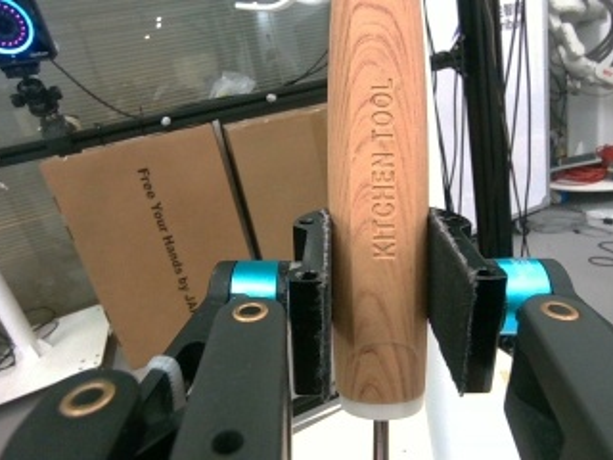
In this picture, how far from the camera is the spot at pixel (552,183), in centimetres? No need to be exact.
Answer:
I'd say 250 cm.
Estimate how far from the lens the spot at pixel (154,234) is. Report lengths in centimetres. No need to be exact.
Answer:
The camera is 177 cm from the spot at pixel (154,234).
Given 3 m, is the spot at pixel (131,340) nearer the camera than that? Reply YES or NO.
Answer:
YES
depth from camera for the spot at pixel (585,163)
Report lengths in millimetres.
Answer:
Roughly 2470 mm.
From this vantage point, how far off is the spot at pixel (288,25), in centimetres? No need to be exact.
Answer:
That's 243 cm.
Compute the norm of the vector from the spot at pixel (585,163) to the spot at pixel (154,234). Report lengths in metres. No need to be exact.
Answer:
I'd say 2.51 m.
